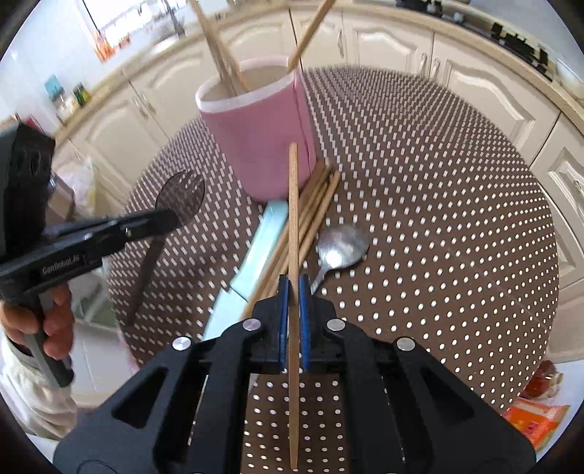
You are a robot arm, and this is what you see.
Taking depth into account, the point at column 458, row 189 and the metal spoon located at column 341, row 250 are fourteen centimetres apart.
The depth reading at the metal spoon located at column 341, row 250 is seventeen centimetres.
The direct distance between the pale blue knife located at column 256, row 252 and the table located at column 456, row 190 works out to twenty centimetres.
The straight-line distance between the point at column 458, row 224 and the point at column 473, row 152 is eleven centimetres.
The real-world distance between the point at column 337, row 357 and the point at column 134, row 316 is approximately twenty-two centimetres.
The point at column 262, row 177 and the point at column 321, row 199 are six centimetres apart.
